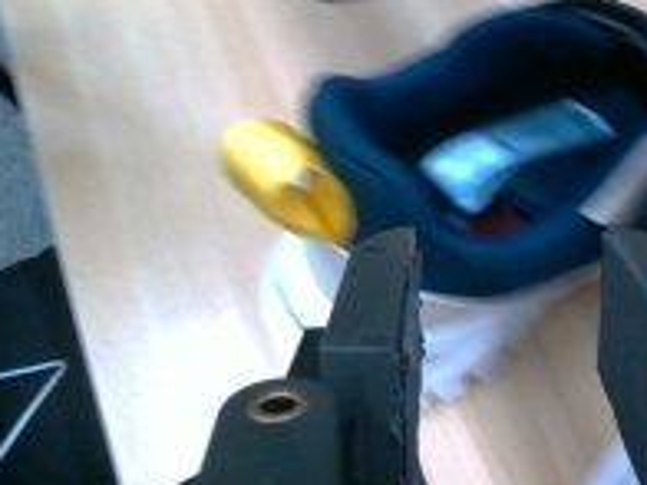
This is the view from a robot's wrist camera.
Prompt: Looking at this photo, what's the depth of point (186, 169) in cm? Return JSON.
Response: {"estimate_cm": 29.4}

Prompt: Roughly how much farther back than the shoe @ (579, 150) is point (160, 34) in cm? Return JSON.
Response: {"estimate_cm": 13.0}

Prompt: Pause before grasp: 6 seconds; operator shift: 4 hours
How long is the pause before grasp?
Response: 6 seconds

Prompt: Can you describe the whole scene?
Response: A slightly blurry shoe with a dark blue lining, a yellow heel tab and a whitish lower part sits on a light wood-look surface. Two black gripper jaws are in the foreground, and a black item with white lines is at the lower left.

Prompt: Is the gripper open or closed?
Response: The gripper is open, with a gap between its two jaws.

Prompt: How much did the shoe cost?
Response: The photo can't tell us what the shoe cost.

